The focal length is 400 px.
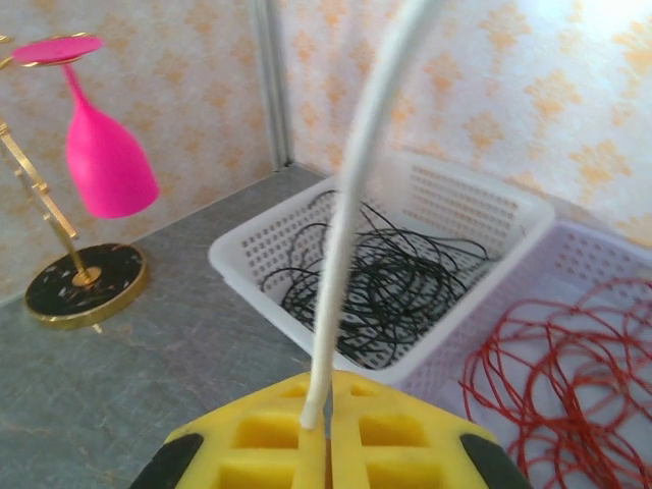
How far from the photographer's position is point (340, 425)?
66mm

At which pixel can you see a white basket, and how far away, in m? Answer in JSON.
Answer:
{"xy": [509, 218], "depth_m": 0.514}

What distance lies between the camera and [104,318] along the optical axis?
0.506 m

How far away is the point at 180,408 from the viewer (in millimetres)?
406

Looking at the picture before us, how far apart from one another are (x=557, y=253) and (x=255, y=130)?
58.9cm

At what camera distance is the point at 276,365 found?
1.448 feet

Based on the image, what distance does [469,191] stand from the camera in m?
0.545

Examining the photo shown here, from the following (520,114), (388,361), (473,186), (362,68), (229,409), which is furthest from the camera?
(362,68)

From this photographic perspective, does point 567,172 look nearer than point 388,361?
No

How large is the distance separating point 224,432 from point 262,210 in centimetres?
64.1

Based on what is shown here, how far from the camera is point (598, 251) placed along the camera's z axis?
1.532ft

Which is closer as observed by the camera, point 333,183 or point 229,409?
point 229,409

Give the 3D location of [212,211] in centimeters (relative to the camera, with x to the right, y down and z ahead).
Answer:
(-20.7, -5.2, 69.9)

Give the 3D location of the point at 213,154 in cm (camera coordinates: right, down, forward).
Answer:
(-22.5, -16.7, 76.6)

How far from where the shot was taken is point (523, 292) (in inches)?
19.14

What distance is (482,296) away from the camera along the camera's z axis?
36.6cm

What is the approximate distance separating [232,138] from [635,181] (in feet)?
2.122

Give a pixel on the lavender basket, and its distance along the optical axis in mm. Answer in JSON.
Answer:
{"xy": [601, 256], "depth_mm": 466}

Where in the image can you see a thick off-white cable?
(351,204)

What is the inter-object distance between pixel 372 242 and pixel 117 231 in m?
0.452
